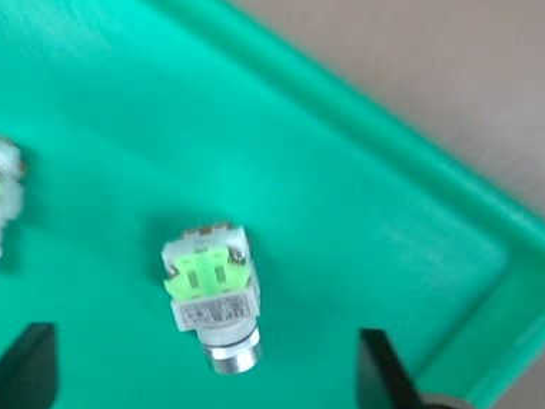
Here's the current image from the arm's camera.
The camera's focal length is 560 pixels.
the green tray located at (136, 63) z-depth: 0.235m
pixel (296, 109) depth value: 0.244m
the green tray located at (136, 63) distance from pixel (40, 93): 0.046m
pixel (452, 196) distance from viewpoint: 0.251m
